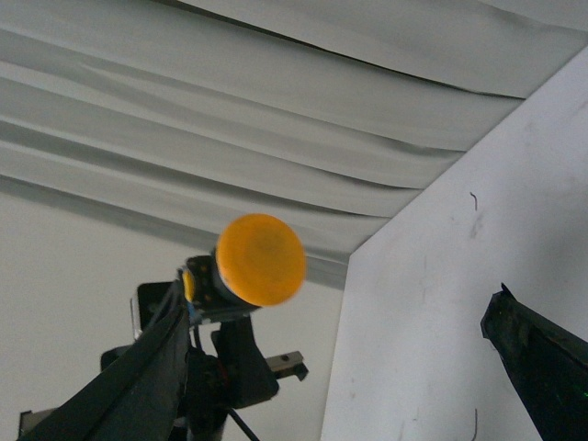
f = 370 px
- To center the gripper on the round yellow cap, go left or right?
= left
- What forward distance along the tool axis separates the fingertips from the round yellow cap? In cm, please. Number only.
= 5.0
